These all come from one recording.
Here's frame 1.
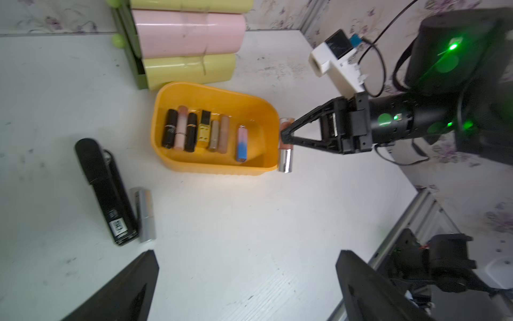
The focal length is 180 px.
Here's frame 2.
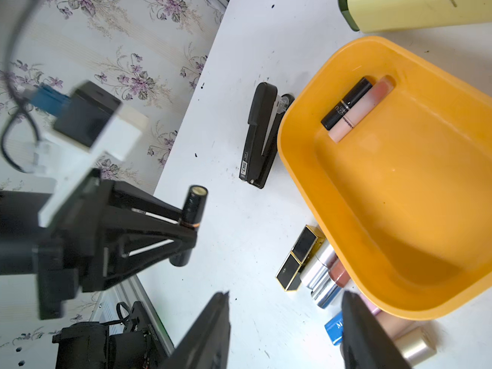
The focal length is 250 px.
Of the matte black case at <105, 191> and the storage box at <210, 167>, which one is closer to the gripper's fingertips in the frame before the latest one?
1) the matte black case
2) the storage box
2
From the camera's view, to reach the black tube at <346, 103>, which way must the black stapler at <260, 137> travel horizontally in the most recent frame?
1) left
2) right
2
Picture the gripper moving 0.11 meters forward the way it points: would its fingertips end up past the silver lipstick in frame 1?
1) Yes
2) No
2
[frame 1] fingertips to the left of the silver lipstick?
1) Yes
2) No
2
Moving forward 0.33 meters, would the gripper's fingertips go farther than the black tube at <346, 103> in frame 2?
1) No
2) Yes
2
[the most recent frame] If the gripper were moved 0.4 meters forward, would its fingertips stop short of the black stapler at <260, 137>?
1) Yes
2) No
2
